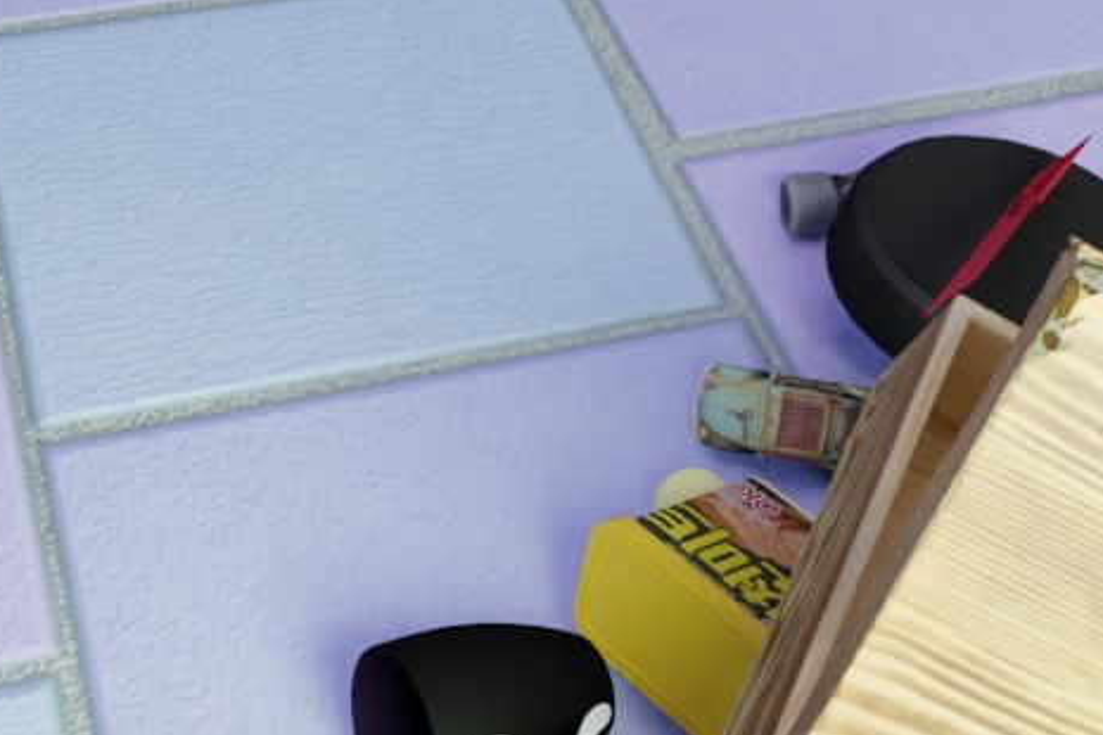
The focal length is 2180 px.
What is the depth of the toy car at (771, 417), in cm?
113.8
